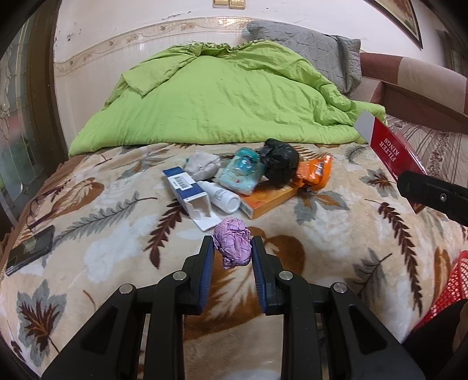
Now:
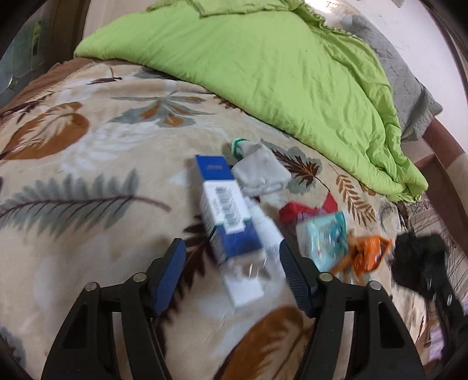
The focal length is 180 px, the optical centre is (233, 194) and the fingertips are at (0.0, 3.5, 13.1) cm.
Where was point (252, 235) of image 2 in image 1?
[196, 188]
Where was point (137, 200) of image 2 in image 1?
[140, 200]
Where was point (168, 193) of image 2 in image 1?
[155, 192]
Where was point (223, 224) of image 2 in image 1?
[179, 188]
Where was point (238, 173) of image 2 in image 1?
[187, 169]
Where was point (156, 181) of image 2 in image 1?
[147, 190]
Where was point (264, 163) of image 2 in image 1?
[197, 157]
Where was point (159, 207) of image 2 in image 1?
[151, 199]
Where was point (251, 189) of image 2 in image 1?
[196, 173]
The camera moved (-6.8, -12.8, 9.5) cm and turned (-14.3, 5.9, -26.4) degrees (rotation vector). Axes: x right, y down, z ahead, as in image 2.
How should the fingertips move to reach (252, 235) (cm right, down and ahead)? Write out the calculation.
In image 1: (196, 188)
Lens distortion: small
With the camera's turn undone = (196, 188) rotated by (14.3, -5.9, 26.4) degrees = (192, 121)
Parallax in y = 121 − 235 = -114 px
Pixels from centre = 121 − 194 = -73 px
Depth = (focal length × move down − pixels from centre × move ahead) / parallax = (180 × (-12.8) − (-73) × 9.5) / (-114) = (-2304 − (-693.5)) / (-114) = -1610.5 / (-114) = 14.1 cm
Right of the camera = (x − centre x) × depth / focal length = (252 − 233) × 14.1 / 180 = 1.5 cm
Down from the camera = (y − centre y) × depth / focal length = (235 − 194) × 14.1 / 180 = 3.2 cm
Offset = (right, down, depth) − fingertips = (1.5, 3.2, 14.1) − (0.0, 3.5, 13.1) = (1.5, -0.3, 1.0) cm
Between the fingers? maybe
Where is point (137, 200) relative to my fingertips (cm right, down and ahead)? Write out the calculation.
In image 1: (140, 200)
Lens distortion: too large to triangulate
Estimated depth ≈ 13.9 cm
Right of the camera ≈ -8.2 cm
Down from the camera ≈ 0.5 cm
Offset = (right, down, depth) − fingertips = (-8.2, 0.5, 13.9) − (0.0, 3.5, 13.1) = (-8.2, -3.0, 0.8) cm
Between the fingers? no
